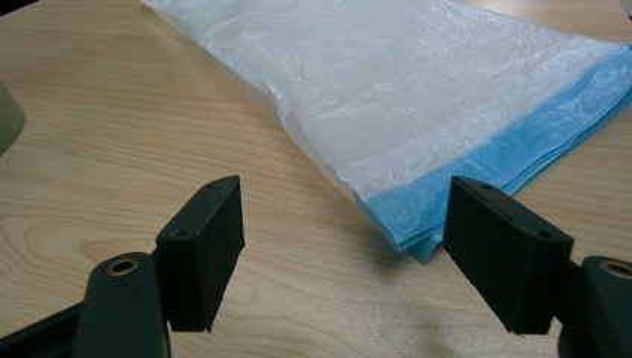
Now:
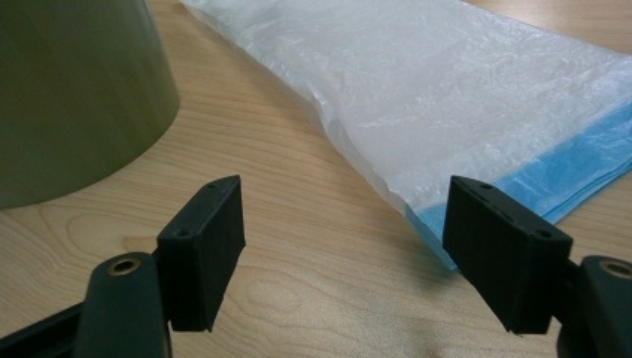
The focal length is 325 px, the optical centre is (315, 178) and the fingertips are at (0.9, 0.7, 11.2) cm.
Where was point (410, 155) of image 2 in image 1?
[365, 143]
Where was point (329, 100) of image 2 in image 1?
[285, 94]
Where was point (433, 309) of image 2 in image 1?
[385, 292]
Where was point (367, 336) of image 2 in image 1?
[321, 322]
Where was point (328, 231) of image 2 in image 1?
[285, 223]
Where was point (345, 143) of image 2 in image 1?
[300, 136]
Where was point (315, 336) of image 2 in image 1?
[269, 326]
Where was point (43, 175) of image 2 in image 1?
out of view
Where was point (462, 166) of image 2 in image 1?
[416, 151]
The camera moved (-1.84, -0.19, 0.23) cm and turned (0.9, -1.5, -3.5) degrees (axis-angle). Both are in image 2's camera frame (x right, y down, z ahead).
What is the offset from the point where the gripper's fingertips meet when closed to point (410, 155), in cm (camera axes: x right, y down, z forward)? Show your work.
Match in image 1: (365, 143)
Lens distortion: small
With the camera's turn undone = (365, 143) rotated by (-0.9, 1.5, 3.5) degrees = (376, 151)
Parallax in x = 376 - 410 = -34 px
Pixels from centre = 376 - 315 = 61 px
Depth = (focal length × move right - pixels from centre × move ahead) / parallax = (325 × (-1.84) - 61 × 0.23) / (-34) = (-598 - 14.03) / (-34) = -612.03 / (-34) = 18.0 cm
Right of the camera = (x - centre x) × depth / focal length = (410 - 315) × 18.0 / 325 = 5.3 cm
Down from the camera = (y - centre y) × depth / focal length = (155 - 178) × 18.0 / 325 = -1.3 cm
Offset = (right, down, depth) - fingertips = (5.3, -1.3, 18.0) - (0.9, 0.7, 11.2) = (4.4, -2.0, 6.8) cm
Would closing now pinch that exact spot? no
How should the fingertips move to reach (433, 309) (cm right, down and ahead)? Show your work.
Match in image 1: (385, 292)
Lens distortion: small
With the camera's turn undone = (385, 292) rotated by (-0.9, 1.5, 3.5) degrees = (387, 303)
Parallax in x = 387 - 433 = -46 px
Pixels from centre = 387 - 315 = 72 px
Depth = (focal length × move right - pixels from centre × move ahead) / parallax = (325 × (-1.84) - 72 × 0.23) / (-46) = (-598 - 16.56) / (-46) = -614.56 / (-46) = 13.4 cm
Right of the camera = (x - centre x) × depth / focal length = (433 - 315) × 13.4 / 325 = 4.9 cm
Down from the camera = (y - centre y) × depth / focal length = (309 - 178) × 13.4 / 325 = 5.4 cm
Offset = (right, down, depth) - fingertips = (4.9, 5.4, 13.4) - (0.9, 0.7, 11.2) = (4.0, 4.7, 2.2) cm
Would closing now pinch that exact spot? no
